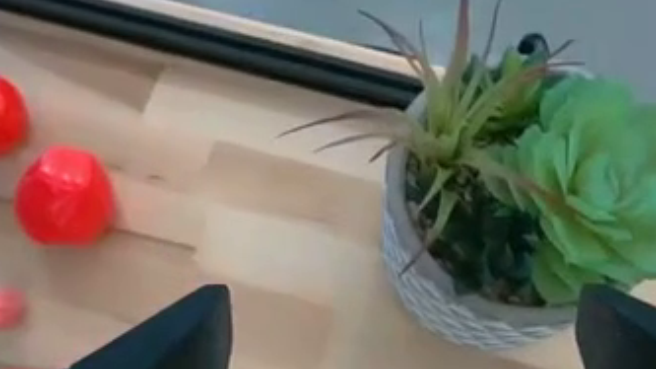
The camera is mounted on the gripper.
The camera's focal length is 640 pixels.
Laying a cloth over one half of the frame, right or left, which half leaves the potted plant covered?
right
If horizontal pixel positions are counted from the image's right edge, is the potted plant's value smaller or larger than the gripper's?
smaller
